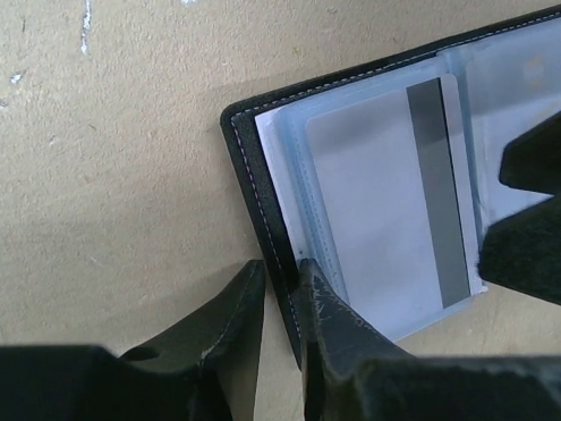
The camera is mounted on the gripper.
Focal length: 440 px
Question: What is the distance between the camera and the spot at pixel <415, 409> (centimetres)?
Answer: roughly 3.1 cm

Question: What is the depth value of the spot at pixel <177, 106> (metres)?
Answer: roughly 0.137 m

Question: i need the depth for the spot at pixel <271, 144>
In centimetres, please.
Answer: roughly 13.3 cm

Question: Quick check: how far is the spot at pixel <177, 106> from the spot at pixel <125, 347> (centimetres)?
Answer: roughly 8.5 cm

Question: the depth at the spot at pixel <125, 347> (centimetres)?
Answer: roughly 15.7 cm

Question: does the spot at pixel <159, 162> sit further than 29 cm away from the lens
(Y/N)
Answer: N

